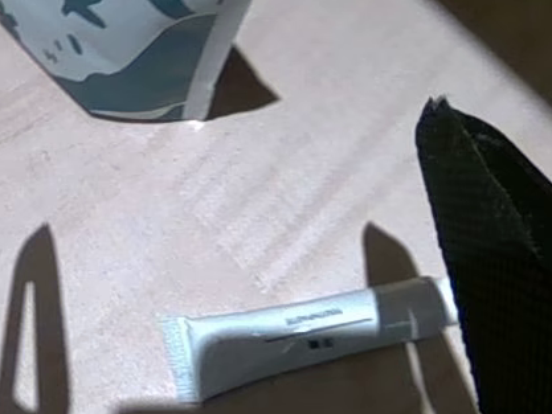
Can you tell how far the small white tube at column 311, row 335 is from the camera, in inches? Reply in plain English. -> About 7.6 inches.
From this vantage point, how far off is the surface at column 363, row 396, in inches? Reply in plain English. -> 7.9 inches from the camera.
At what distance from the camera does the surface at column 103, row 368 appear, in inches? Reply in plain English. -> Close to 7.8 inches.
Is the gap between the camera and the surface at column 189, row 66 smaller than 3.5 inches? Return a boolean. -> False
